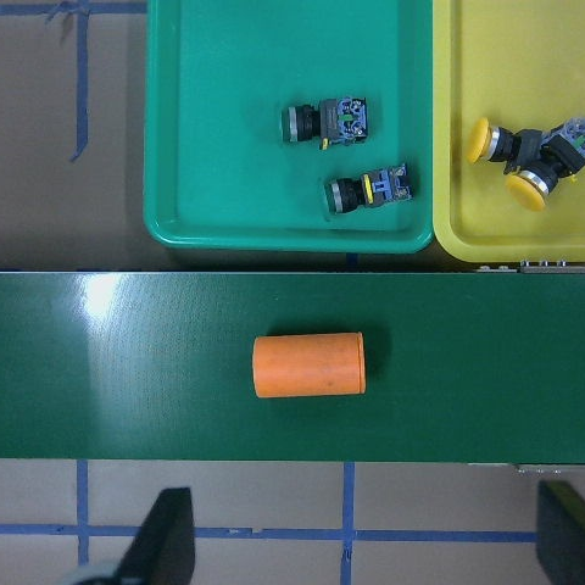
> What's the remaining forward stroke to the orange cylinder at (323, 365) in millimetres?
256
> am I lined up on the orange cylinder at (323, 365) to within 10 millimetres
nope
